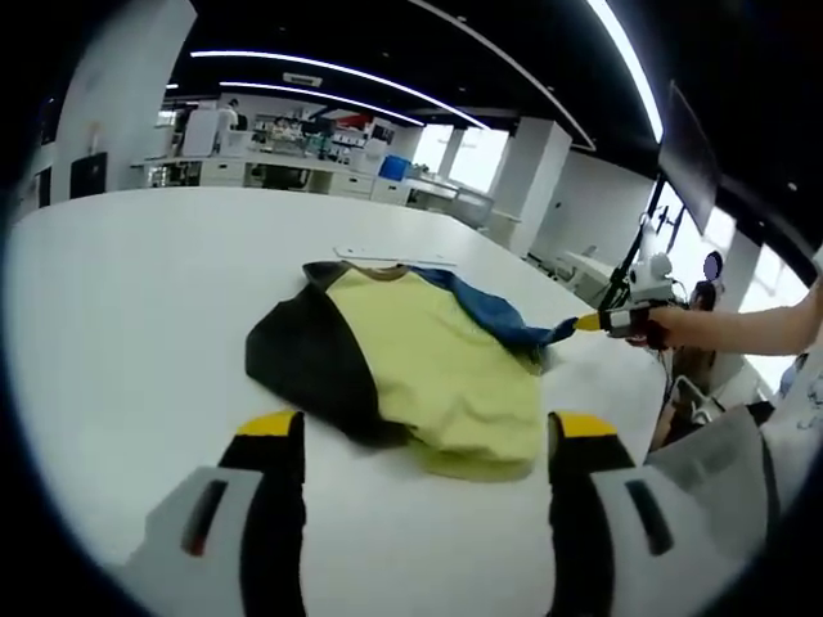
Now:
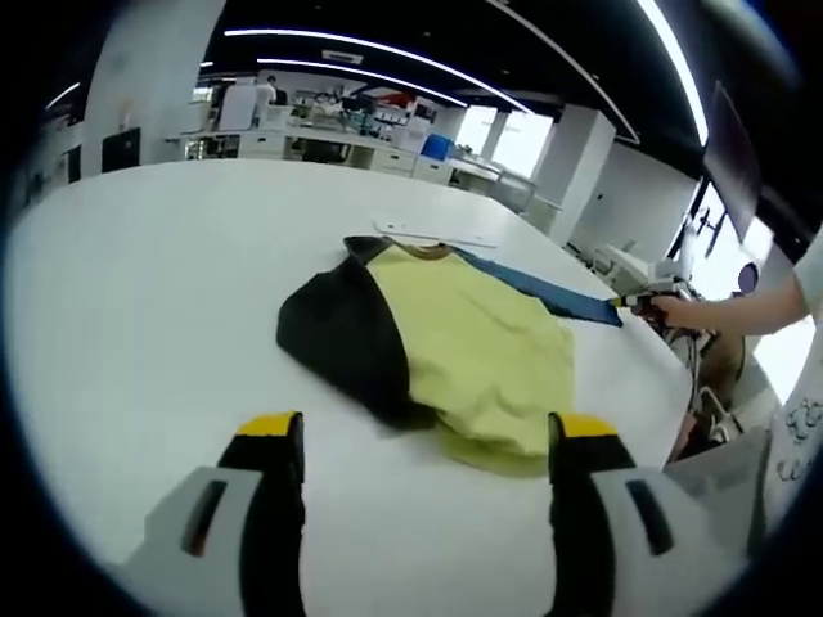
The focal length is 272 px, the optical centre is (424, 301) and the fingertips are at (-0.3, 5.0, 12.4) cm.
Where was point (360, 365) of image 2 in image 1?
[328, 388]
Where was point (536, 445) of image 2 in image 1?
[511, 450]
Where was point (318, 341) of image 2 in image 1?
[285, 367]
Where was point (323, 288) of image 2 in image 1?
[286, 316]
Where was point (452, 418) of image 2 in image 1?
[422, 432]
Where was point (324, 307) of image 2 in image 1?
[289, 334]
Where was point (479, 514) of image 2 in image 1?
[462, 522]
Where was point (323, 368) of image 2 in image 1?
[292, 393]
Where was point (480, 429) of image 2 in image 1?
[452, 440]
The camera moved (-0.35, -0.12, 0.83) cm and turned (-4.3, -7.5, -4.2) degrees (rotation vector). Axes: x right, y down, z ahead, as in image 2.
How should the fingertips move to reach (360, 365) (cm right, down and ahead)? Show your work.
Same point in image 1: (328, 388)
Lens distortion: small
Corrected for the turn = (328, 388) rotated by (4.3, 7.5, 4.2) degrees = (363, 358)
Shift in y = 358 - 365 = -7 px, too small to triangulate
Depth by eye ~ 20.7 cm
Right of the camera ~ -5.1 cm
Down from the camera ~ 5.1 cm
From the fingertips = (right, down, depth) - fingertips = (-5.1, 5.1, 20.7) - (-0.3, 5.0, 12.4) = (-4.8, 0.1, 8.3) cm
Would closing now pinch that exact spot? no
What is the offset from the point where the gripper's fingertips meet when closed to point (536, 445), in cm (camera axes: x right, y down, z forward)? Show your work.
Same point in image 1: (511, 450)
Lens distortion: too large to triangulate
Depth by eye ~ 19.8 cm
Right of the camera ~ 9.8 cm
Down from the camera ~ 12.6 cm
From the fingertips = (right, down, depth) - fingertips = (9.8, 12.6, 19.8) - (-0.3, 5.0, 12.4) = (10.1, 7.6, 7.4) cm
Would closing now pinch that exact spot? no
